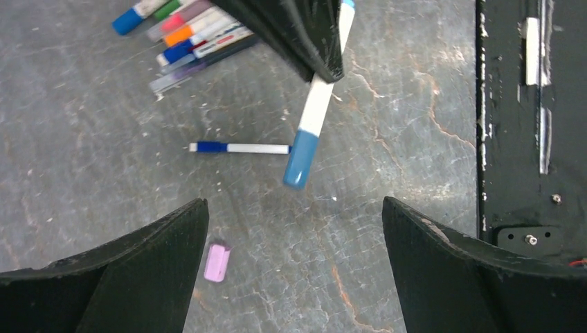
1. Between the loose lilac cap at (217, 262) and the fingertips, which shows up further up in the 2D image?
the fingertips
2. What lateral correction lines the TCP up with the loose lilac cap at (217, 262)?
left 8.8 cm
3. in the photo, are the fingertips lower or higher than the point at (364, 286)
higher
